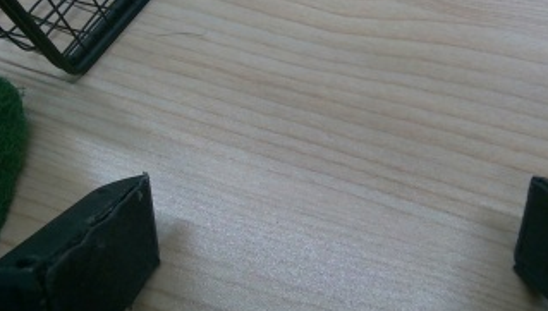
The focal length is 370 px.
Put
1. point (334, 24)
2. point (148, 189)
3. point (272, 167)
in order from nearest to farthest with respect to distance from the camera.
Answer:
1. point (148, 189)
2. point (272, 167)
3. point (334, 24)

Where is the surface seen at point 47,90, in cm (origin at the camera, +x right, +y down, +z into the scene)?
(-7.4, -2.1, 12.9)

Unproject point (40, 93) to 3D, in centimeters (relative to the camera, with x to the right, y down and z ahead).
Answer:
(-7.6, -2.0, 12.8)

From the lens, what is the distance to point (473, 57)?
4.80 inches

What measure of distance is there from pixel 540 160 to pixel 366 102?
5.3 centimetres

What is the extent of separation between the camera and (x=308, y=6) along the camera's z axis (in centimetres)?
13.8

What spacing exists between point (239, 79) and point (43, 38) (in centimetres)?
5.9

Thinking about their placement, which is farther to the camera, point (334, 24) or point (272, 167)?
point (334, 24)

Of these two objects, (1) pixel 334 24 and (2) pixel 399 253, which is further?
(1) pixel 334 24

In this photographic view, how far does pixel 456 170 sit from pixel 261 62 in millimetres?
71

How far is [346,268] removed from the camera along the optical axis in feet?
0.307

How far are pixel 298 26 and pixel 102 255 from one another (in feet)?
0.329

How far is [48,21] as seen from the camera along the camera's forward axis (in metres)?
0.142

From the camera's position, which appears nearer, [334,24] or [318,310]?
[318,310]

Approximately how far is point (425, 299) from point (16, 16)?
13.2 centimetres

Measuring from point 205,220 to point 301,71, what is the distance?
0.058m

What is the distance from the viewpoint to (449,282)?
0.294 feet

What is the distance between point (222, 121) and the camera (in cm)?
11.8

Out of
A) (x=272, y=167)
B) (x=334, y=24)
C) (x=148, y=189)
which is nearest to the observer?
(x=148, y=189)

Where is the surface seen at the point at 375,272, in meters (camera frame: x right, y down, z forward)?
(0.026, 0.030, 0.093)

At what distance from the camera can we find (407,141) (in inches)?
4.29

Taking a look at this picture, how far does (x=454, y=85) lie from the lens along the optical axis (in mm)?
117

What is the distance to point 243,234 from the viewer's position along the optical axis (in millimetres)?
100
